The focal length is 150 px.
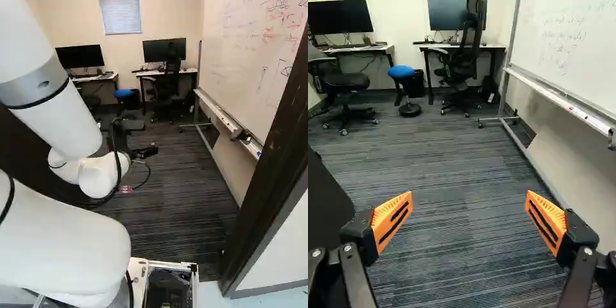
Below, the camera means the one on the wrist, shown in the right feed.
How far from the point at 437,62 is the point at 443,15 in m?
0.662

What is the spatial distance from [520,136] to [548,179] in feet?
2.331

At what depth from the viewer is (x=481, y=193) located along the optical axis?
118.9 centimetres

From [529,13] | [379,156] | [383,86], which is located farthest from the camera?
[383,86]

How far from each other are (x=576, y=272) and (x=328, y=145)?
86.46 inches

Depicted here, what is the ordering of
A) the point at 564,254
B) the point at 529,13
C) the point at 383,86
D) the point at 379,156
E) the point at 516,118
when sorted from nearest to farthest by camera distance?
the point at 564,254
the point at 529,13
the point at 379,156
the point at 516,118
the point at 383,86

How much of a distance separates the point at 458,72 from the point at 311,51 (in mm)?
1545

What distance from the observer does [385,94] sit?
289.6cm

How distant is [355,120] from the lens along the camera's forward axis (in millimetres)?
2121

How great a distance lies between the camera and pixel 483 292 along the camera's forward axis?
721mm

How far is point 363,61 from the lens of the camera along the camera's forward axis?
259.0 centimetres

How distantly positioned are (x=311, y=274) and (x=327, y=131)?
95.14 inches

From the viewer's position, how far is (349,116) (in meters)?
2.035

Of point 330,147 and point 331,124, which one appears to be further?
point 331,124

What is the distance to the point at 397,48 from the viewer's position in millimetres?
2570

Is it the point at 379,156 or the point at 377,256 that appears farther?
the point at 379,156

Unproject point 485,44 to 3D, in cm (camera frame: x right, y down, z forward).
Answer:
(38.0, -172.7, 245.8)

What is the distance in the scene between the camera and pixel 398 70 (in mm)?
1862

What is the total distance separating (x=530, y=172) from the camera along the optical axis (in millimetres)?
1363

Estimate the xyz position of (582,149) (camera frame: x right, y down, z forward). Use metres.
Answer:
(0.762, -0.027, 0.942)

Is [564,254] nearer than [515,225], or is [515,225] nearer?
[564,254]

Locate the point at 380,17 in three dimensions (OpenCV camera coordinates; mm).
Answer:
(-1209, -2016, 2304)

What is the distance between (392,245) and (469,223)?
1.601ft
